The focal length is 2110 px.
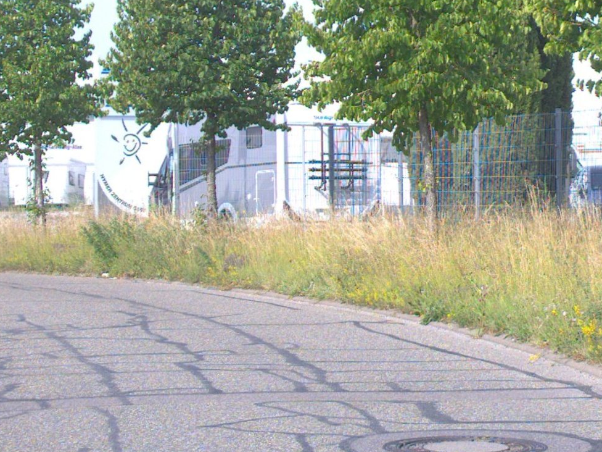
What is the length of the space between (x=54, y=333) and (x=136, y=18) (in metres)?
12.6

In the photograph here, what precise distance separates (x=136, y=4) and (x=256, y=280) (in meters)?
5.84

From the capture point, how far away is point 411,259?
76.5 ft

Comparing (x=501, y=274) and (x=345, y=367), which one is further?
(x=501, y=274)

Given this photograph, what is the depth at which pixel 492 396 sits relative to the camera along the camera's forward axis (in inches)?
539

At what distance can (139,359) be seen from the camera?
53.3ft

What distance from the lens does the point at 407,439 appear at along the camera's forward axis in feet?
37.6

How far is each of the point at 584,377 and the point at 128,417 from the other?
12.6ft

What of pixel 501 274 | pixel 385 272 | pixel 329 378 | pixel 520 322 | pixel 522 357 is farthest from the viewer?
pixel 385 272

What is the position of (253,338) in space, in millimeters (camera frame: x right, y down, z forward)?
(-407, 965, 18411)

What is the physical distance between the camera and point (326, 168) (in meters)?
40.8

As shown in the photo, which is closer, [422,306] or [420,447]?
[420,447]

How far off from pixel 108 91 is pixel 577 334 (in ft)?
73.9

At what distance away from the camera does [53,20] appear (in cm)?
3745

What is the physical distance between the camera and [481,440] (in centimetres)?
1161

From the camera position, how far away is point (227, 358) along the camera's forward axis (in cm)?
1629

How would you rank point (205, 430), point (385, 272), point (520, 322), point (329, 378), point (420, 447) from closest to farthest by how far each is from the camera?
point (420, 447) < point (205, 430) < point (329, 378) < point (520, 322) < point (385, 272)

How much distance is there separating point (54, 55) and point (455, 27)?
49.2 feet

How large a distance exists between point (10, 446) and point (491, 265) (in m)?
10.5

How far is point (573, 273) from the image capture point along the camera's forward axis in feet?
60.2

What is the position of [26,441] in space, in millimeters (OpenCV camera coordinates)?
(-1479, 1155, 11544)

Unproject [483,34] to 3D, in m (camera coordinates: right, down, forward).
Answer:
(2.00, -2.08, 23.05)

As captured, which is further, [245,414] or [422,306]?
[422,306]
